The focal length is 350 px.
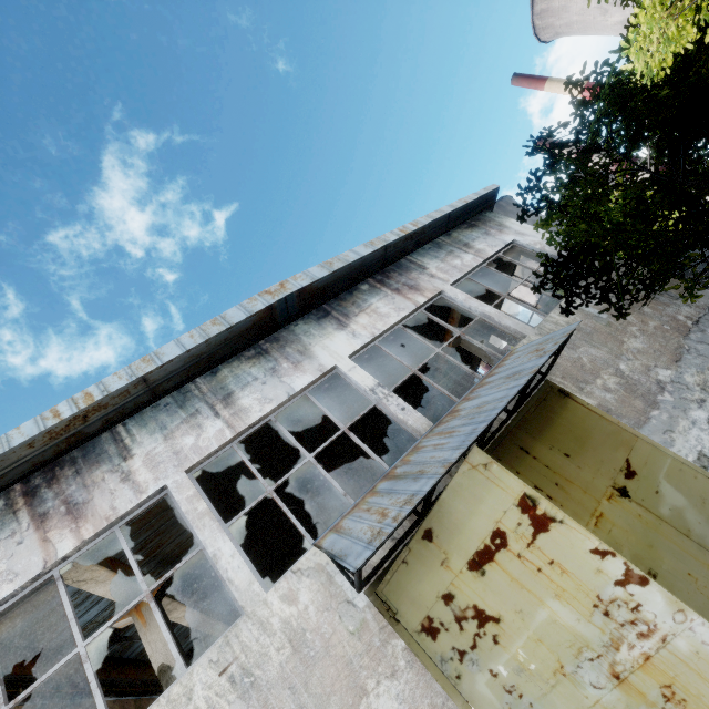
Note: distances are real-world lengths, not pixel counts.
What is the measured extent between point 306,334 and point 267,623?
5881mm

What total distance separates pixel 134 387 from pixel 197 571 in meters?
9.35

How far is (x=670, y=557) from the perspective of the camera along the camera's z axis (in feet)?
18.0

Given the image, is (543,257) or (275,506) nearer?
(543,257)

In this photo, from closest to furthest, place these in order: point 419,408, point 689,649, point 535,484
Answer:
point 689,649, point 535,484, point 419,408

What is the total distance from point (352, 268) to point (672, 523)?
28.2ft

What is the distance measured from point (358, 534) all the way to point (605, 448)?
5150 millimetres

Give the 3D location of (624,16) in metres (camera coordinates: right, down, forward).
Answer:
(41.97, -52.66, 55.16)

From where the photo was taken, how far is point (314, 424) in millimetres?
13555

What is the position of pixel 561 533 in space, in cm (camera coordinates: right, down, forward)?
(219, 190, 376)

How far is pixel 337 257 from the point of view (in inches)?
397

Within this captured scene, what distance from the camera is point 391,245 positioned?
1078 cm

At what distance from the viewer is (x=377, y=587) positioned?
5.24 metres

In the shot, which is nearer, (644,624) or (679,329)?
(644,624)

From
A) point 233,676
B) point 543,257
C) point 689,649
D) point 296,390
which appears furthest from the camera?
point 543,257

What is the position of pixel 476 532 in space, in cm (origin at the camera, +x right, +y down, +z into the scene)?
(148, 215, 429)

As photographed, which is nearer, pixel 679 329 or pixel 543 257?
pixel 679 329

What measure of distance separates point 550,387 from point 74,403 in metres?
9.62

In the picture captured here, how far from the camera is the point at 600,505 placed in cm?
602

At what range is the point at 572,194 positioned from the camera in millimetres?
8000

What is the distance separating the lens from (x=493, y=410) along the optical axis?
5.62 metres

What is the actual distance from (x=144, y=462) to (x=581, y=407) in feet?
28.7

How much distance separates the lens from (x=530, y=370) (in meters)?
6.18
